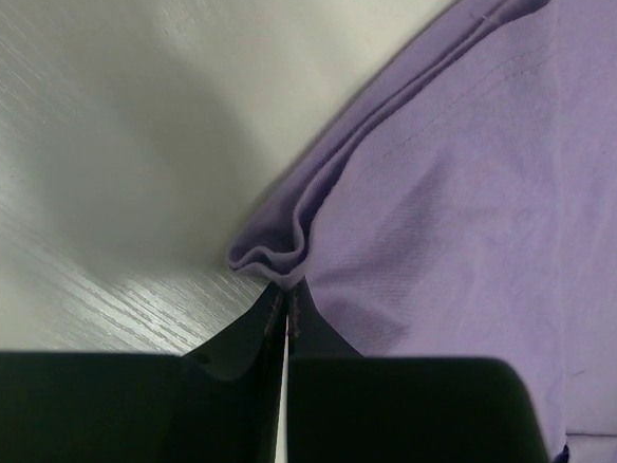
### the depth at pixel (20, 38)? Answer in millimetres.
approximately 90 millimetres

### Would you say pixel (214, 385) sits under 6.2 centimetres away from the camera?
yes

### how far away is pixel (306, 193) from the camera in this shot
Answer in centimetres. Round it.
approximately 14 centimetres

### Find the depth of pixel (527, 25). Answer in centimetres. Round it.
approximately 15 centimetres

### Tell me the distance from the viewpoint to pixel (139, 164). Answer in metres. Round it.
approximately 0.11 metres

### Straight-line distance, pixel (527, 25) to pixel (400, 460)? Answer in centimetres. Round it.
approximately 16 centimetres

